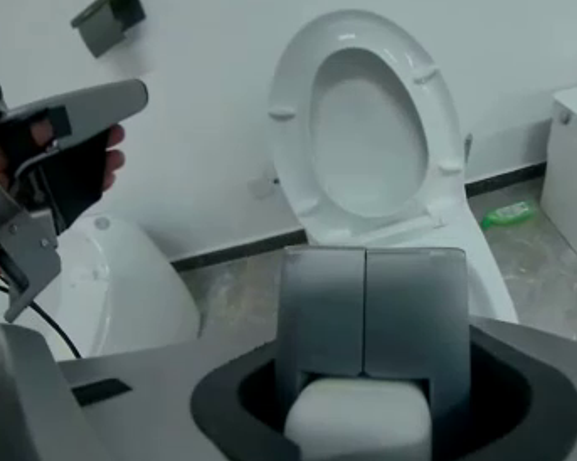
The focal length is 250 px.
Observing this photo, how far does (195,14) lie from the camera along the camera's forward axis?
562 mm

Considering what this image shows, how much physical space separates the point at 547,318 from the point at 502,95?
78.2 cm

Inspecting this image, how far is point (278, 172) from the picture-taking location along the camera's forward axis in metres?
0.477

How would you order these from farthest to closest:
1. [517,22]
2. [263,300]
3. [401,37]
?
[263,300] > [517,22] > [401,37]

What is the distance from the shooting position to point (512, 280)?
0.628 meters

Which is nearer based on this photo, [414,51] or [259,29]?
[414,51]

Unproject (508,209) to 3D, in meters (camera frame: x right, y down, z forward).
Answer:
(0.835, -0.053, 0.729)

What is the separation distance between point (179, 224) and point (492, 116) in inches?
52.16

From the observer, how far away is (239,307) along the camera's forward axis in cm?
109.3

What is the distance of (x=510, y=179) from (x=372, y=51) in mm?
933

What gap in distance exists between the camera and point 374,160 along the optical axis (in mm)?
472

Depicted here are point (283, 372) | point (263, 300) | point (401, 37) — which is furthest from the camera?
point (263, 300)

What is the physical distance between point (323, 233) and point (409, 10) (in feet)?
2.059

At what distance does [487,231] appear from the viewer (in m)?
0.767

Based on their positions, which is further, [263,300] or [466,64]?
[263,300]

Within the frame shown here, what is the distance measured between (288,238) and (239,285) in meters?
0.296

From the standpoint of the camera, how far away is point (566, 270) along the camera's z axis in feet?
1.721

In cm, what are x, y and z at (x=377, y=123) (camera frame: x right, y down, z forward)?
(16.0, -20.3, 43.1)

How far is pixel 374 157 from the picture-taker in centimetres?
46.9

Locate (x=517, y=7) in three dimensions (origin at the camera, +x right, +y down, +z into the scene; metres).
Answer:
(0.611, -0.660, 0.352)

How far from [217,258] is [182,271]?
0.256 metres

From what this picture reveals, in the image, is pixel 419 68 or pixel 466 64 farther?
pixel 466 64

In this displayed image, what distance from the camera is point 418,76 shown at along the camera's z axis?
0.328m
